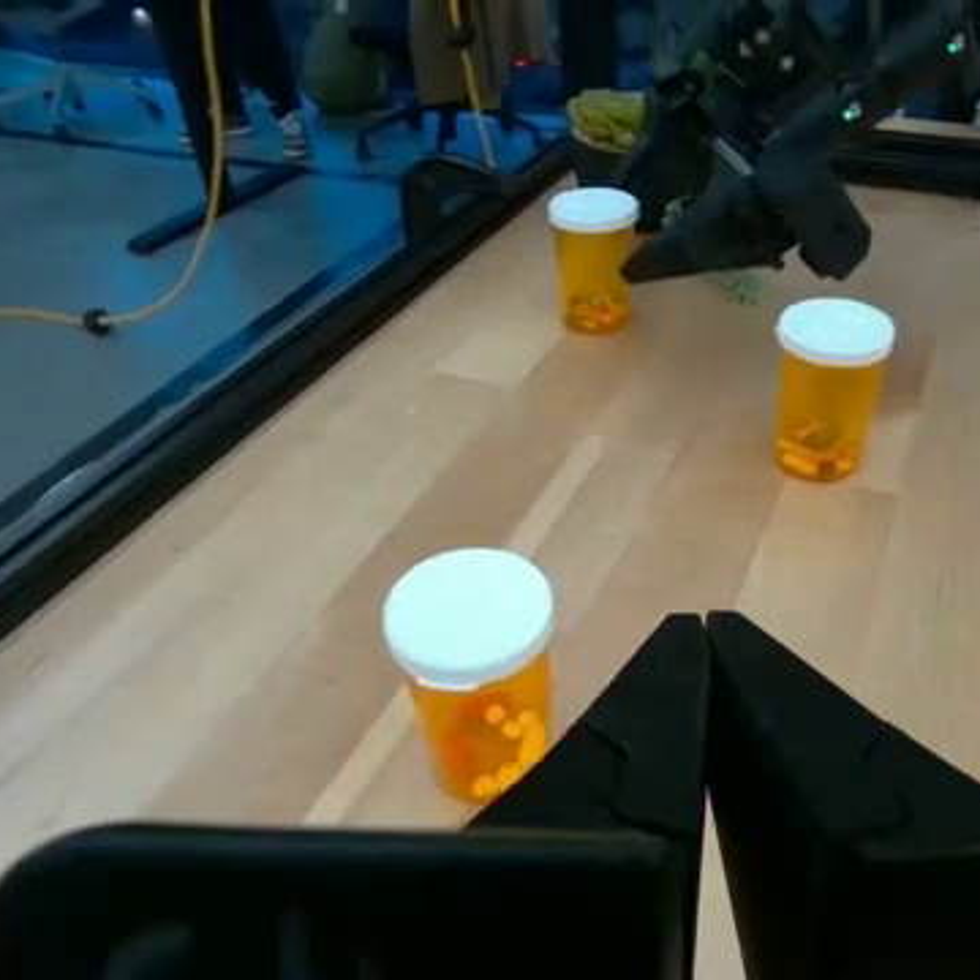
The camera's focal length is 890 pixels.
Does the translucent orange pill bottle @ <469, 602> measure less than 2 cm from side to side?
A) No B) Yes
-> A) No
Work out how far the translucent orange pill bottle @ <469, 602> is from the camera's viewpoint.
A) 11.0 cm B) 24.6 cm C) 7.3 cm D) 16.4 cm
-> B) 24.6 cm
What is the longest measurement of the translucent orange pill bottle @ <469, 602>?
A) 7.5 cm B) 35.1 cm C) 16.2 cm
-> A) 7.5 cm
